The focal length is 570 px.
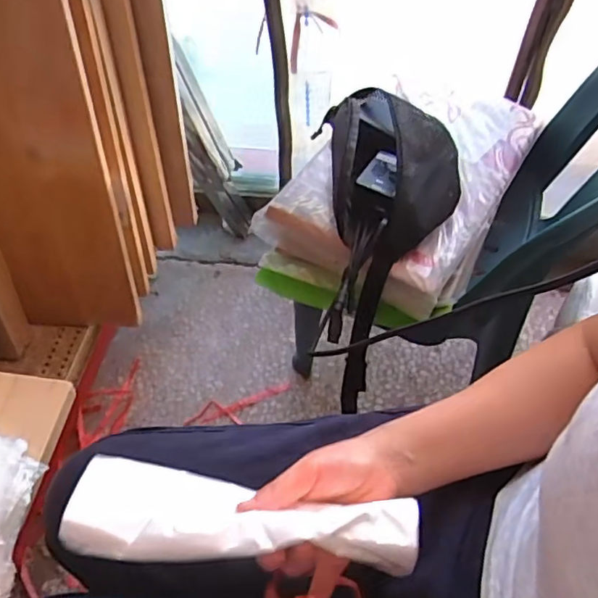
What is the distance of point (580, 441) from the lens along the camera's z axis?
306 millimetres

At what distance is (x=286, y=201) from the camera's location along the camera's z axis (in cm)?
72.4

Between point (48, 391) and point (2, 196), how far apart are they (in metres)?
0.316

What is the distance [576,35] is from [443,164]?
0.314 metres

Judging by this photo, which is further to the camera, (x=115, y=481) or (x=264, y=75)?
(x=264, y=75)

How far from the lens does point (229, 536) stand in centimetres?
36.8

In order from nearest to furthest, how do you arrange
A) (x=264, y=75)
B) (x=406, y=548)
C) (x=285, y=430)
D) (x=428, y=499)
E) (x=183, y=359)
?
1. (x=406, y=548)
2. (x=428, y=499)
3. (x=285, y=430)
4. (x=183, y=359)
5. (x=264, y=75)

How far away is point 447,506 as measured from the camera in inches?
17.47

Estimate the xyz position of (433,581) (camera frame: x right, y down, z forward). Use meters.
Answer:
(0.095, 0.200, 0.406)

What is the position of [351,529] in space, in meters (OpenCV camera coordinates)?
(0.034, 0.148, 0.368)

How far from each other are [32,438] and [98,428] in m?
0.433

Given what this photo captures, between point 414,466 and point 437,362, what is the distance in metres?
0.615

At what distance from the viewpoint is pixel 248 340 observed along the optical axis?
1071 millimetres

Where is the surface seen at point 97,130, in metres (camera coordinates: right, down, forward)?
(-0.258, -0.217, 0.737)

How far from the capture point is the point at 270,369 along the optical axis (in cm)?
104.7

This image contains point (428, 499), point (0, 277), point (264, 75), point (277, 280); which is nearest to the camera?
point (428, 499)

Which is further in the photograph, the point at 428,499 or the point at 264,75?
the point at 264,75

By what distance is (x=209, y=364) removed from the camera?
3.452ft

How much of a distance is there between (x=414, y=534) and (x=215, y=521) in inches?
5.11

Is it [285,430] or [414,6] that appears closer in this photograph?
[285,430]

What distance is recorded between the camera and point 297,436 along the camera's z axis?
517mm

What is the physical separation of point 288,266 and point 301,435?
0.937 ft

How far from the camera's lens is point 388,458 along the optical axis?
43.8cm
